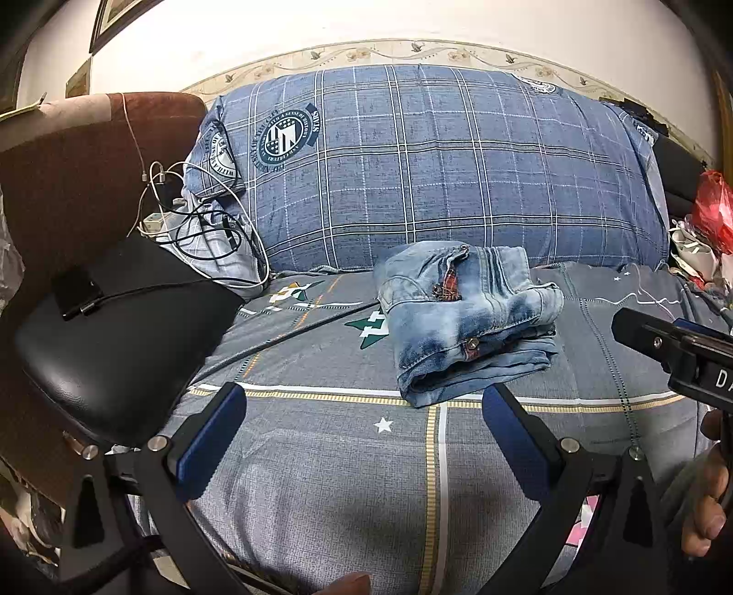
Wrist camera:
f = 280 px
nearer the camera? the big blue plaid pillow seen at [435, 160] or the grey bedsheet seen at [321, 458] the grey bedsheet
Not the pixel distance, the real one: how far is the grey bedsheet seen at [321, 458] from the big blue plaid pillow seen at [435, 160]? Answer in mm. 503 millimetres
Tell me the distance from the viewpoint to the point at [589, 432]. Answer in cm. 18.6 centimetres
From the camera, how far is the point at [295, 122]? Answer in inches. 18.8 inches
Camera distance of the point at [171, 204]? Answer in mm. 462 millimetres
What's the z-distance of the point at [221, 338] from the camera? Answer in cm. 38.8 centimetres
